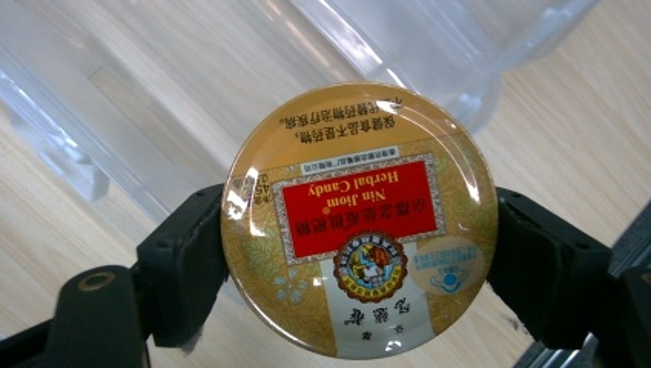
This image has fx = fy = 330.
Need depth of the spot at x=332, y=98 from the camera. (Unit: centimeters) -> I'd say 7.0 cm.
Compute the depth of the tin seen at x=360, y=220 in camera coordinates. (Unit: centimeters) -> Around 7.0 cm.
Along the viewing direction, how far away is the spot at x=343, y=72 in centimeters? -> Its depth is about 27.6 cm.
